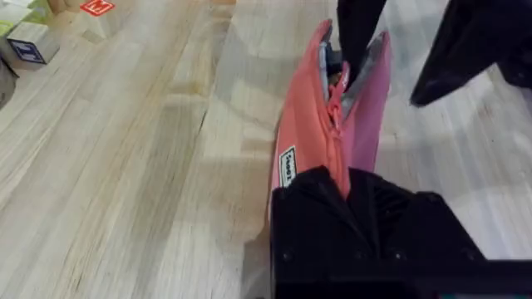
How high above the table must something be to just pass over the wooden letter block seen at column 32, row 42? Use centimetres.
2.9 centimeters.
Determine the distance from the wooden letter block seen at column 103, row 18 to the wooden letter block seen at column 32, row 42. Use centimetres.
7.8 centimeters.
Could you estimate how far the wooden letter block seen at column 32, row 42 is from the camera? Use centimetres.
31.3 centimeters.
